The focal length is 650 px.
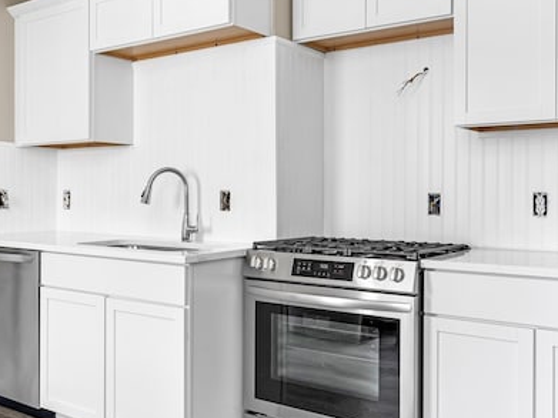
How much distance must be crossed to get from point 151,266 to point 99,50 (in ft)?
4.48

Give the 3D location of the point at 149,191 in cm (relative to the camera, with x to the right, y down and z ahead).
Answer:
(-68, -9, 335)

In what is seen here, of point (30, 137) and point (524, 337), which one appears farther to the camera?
point (30, 137)

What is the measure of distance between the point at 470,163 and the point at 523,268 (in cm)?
84

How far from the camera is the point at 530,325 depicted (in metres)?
2.37

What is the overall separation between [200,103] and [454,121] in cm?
131

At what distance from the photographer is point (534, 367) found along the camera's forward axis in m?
2.37

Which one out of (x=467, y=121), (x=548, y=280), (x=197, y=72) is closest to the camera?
(x=548, y=280)

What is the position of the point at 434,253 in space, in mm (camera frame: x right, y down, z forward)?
(611, 174, 2651)

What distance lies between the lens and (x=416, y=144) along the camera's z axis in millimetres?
3196

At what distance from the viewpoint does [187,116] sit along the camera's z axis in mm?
3490

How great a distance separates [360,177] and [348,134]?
23cm

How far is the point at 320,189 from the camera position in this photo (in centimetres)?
342

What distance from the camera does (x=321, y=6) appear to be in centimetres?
315

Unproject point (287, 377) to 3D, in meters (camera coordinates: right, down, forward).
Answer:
(0.03, 0.73, 2.87)

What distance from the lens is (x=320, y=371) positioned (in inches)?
109

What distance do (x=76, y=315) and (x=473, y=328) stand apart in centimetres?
179

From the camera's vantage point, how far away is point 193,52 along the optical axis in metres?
3.45

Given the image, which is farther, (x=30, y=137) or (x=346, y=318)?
(x=30, y=137)

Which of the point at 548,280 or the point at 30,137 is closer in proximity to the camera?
the point at 548,280

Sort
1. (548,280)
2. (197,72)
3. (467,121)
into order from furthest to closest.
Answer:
1. (197,72)
2. (467,121)
3. (548,280)

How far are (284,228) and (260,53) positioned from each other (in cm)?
86

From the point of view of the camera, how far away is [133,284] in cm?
286
